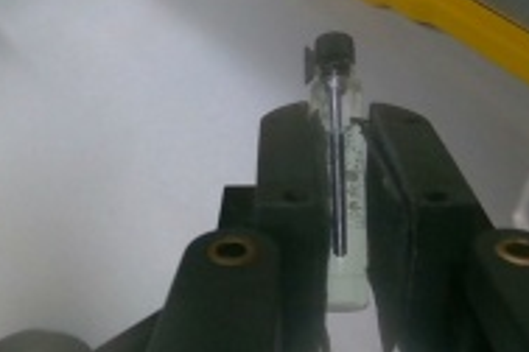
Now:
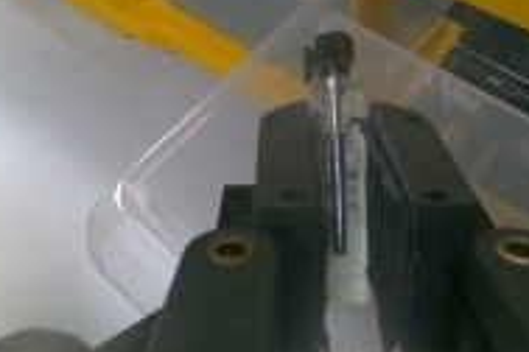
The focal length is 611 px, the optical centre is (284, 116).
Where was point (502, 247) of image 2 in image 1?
on the gripper
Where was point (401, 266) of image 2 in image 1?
on the gripper
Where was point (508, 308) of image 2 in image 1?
on the gripper
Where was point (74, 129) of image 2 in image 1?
hidden
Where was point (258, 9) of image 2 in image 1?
out of view
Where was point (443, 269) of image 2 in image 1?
on the gripper
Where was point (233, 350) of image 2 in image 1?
on the gripper
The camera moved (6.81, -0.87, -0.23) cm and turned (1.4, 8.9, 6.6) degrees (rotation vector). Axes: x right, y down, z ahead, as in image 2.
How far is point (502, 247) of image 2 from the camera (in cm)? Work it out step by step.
Match in image 1: it moves with the camera, so can't triangulate
Estimated depth ≈ 7.0 cm
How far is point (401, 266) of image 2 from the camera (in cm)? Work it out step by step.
Match in image 1: it moves with the camera, so can't triangulate
Estimated depth ≈ 7.9 cm
